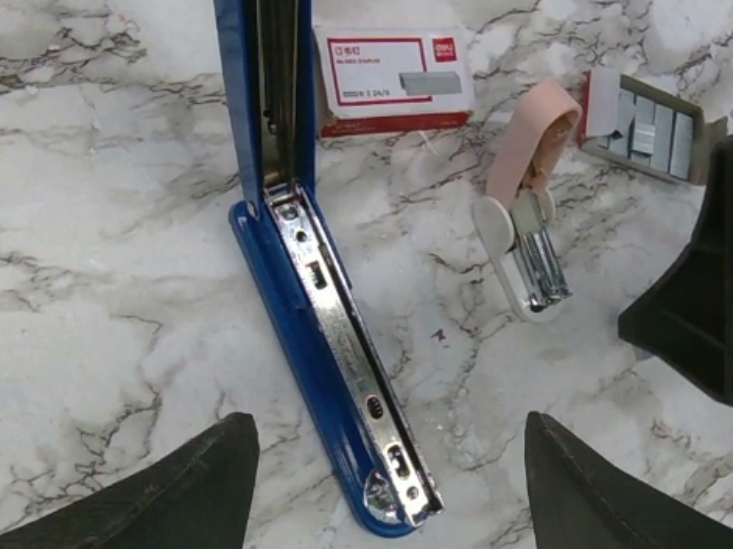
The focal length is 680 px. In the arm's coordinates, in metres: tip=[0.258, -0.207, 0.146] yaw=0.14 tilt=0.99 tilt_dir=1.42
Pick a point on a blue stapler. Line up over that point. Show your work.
Blue stapler: pixel (385, 493)
Where the gripper would land: (266, 407)
Error right in the picture ≈ 0.047 m
Error up in the picture ≈ -0.037 m
Picture right, in the arm's axes = (cos(yaw), sin(yaw)) = (cos(0.14), sin(0.14)) = (0.990, 0.140)
Picture up, in the arm's axes = (-sin(yaw), cos(yaw)) = (-0.140, 0.990)
Move = error right × picture right + error up × picture up = 0.047 × (0.990, 0.140) + (-0.037) × (-0.140, 0.990) = (0.052, -0.030) m
Goal = tip + move = (0.258, -0.207) + (0.052, -0.030) = (0.310, -0.237) m
Distance to move = √(0.052² + (-0.030)²) = 0.060 m
Lined up already (within 0.02 m)? 0.060 ≥ 0.02, so no
